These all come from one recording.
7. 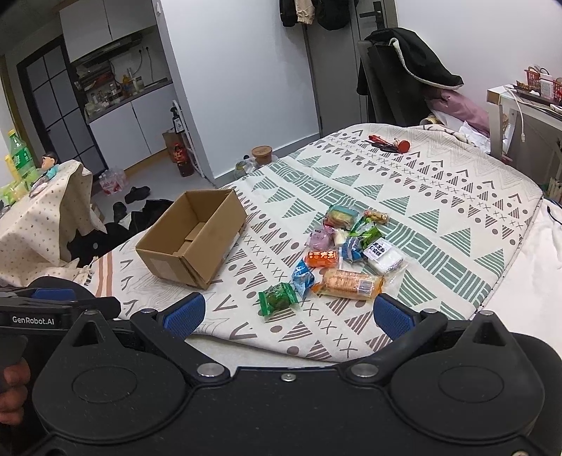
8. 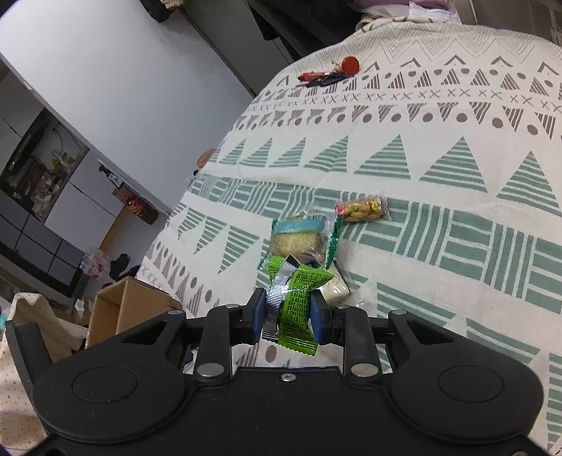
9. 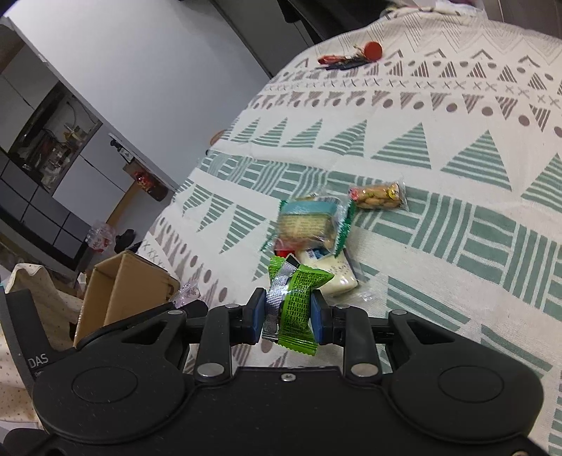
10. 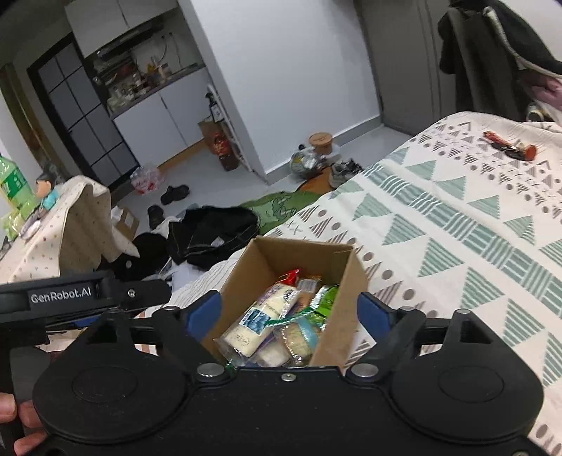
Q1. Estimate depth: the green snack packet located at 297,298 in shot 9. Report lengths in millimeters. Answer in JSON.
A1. {"value_mm": 127}

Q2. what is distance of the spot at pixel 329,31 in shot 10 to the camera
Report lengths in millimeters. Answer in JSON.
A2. {"value_mm": 1143}

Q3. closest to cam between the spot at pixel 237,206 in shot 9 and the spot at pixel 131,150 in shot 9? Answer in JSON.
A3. {"value": "spot at pixel 237,206 in shot 9"}

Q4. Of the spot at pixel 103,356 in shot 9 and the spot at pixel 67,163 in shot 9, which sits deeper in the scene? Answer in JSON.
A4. {"value": "spot at pixel 67,163 in shot 9"}

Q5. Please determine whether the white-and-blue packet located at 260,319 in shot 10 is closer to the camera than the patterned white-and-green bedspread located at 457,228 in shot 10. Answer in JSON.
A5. {"value": true}

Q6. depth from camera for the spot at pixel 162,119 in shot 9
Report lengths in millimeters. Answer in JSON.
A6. {"value_mm": 1194}

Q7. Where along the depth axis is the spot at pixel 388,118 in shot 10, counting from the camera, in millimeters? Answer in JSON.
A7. {"value_mm": 1571}

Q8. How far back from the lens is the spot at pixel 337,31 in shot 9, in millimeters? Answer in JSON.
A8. {"value_mm": 555}

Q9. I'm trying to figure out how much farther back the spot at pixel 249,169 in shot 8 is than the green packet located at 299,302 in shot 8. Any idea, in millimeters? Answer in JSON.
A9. {"value_mm": 312}

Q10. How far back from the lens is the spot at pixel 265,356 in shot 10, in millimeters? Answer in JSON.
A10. {"value_mm": 285}

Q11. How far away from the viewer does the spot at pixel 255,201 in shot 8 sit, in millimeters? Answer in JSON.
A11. {"value_mm": 389}

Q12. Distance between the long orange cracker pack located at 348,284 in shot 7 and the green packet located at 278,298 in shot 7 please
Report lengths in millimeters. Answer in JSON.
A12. {"value_mm": 106}

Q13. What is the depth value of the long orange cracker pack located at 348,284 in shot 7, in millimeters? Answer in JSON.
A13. {"value_mm": 373}

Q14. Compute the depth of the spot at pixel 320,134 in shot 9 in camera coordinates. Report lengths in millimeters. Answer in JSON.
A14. {"value_mm": 348}

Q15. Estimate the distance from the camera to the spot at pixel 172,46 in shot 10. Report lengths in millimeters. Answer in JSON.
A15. {"value_mm": 2026}

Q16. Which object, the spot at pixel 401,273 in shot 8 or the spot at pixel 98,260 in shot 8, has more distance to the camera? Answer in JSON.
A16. {"value": "spot at pixel 98,260 in shot 8"}

